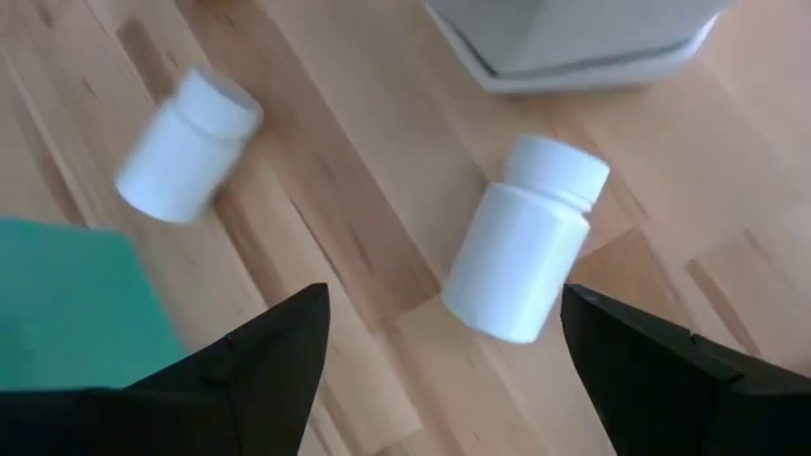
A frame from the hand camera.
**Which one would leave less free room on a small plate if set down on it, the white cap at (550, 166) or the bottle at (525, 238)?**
the bottle

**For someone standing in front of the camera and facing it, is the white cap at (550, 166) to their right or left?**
left

